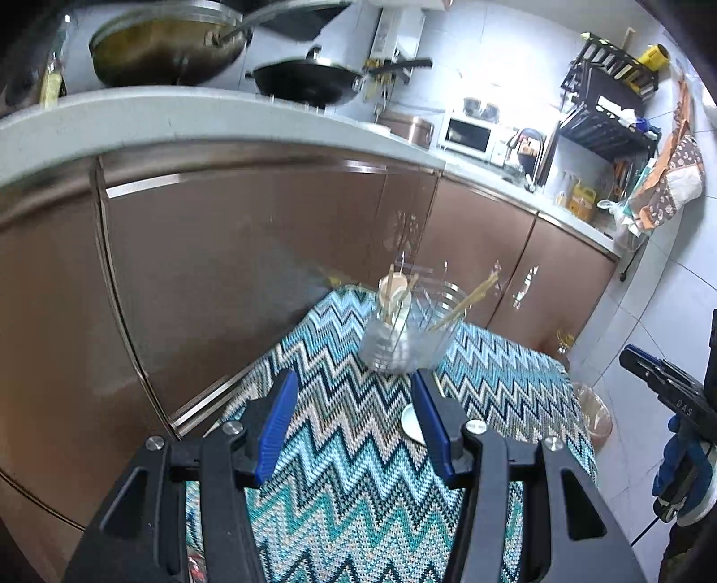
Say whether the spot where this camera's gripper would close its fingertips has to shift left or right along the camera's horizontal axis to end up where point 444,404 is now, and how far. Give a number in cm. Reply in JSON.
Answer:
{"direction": "right", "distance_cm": 3.3}

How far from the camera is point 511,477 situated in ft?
0.206

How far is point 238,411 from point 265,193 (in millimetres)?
264

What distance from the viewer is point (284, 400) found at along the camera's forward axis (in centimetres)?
9.8

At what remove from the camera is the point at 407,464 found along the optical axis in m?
0.288

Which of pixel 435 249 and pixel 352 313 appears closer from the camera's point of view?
pixel 352 313

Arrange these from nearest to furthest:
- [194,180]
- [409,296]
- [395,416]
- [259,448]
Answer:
[259,448] < [194,180] < [395,416] < [409,296]

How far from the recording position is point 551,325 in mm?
1022

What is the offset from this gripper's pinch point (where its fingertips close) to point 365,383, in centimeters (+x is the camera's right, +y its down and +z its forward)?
(1.6, 8.5, 26.1)

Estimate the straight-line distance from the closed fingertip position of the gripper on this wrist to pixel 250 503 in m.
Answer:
0.213

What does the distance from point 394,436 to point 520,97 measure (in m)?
1.864

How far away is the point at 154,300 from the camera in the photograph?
221 mm

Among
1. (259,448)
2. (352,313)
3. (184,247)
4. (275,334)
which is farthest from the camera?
(352,313)

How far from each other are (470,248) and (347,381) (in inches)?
37.40

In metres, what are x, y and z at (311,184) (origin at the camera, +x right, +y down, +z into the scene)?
(-0.062, -0.168, 0.367)

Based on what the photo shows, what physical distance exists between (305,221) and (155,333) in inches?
10.35

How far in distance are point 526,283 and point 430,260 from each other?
0.454 m

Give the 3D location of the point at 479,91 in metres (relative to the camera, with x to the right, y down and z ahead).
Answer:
(0.770, -1.297, 1.190)

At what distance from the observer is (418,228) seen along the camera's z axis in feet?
3.469

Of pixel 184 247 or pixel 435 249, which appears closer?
pixel 184 247

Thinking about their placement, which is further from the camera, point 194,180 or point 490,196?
point 490,196

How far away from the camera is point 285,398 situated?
9.9 centimetres

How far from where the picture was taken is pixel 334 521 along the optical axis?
0.214m

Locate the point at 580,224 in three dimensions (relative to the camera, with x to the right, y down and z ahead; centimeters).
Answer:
(92.3, -31.9, 80.7)

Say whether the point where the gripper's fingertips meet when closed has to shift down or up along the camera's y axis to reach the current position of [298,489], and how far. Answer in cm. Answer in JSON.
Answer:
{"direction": "down", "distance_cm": 16.2}

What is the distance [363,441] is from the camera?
30.7cm

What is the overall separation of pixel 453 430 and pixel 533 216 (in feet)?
3.797
